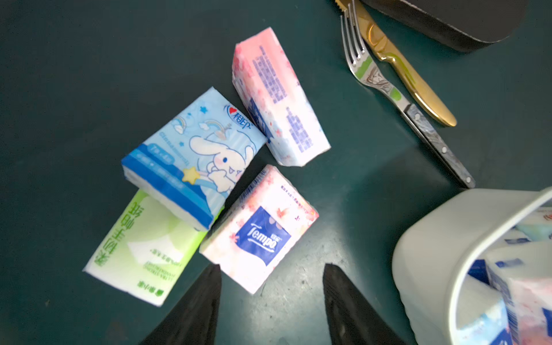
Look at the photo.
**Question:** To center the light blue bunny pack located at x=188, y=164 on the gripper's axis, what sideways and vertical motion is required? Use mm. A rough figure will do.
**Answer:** 47 mm left, 42 mm up

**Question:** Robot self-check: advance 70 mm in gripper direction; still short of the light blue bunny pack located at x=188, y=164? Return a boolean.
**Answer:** false

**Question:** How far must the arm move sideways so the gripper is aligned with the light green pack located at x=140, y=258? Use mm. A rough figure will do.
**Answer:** 82 mm left

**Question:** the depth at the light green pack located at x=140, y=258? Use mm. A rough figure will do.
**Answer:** 119 mm

